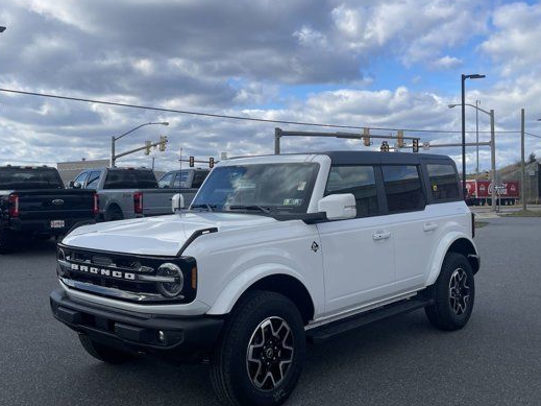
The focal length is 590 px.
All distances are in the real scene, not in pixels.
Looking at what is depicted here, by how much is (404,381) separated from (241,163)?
2494mm

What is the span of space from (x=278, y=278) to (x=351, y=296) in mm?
893

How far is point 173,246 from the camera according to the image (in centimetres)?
386

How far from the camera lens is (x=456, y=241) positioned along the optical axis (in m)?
6.61

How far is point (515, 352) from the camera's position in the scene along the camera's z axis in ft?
18.5

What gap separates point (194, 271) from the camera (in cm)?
377

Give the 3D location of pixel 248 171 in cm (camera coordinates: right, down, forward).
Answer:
(-21, -30, 559)

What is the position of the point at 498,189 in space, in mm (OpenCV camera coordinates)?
(23575, -1409, 61364)

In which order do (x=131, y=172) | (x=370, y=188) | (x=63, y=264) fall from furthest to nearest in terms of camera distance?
1. (x=131, y=172)
2. (x=370, y=188)
3. (x=63, y=264)

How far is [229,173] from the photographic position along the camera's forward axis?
5.78 meters

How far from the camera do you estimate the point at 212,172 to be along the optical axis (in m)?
6.03

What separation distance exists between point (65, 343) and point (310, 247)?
9.32ft

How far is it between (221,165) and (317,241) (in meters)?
1.76

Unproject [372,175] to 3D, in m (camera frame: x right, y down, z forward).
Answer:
(0.97, -0.26, 5.62)

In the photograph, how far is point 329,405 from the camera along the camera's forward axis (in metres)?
4.30

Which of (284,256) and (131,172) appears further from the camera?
(131,172)

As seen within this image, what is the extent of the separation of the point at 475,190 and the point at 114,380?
68.9m

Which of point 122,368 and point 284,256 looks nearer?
point 284,256

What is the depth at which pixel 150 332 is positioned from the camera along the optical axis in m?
3.78

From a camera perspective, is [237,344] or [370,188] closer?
[237,344]

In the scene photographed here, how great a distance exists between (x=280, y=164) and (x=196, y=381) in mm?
2025

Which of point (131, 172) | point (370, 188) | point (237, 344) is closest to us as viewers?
point (237, 344)

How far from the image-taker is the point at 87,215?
42.6 feet
